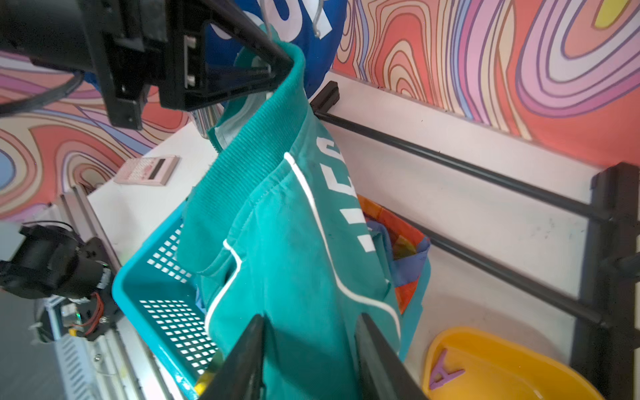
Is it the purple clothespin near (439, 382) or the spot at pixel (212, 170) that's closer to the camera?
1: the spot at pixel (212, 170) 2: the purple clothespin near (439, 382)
1
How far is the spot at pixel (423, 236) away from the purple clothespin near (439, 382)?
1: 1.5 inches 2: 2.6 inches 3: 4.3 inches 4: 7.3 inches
4
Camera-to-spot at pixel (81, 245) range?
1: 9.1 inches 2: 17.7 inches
2
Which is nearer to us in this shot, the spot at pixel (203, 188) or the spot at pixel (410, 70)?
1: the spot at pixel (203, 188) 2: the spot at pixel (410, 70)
1
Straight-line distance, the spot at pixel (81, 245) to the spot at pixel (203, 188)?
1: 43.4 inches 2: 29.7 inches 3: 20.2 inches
3
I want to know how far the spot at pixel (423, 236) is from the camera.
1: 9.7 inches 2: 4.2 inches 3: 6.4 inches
1
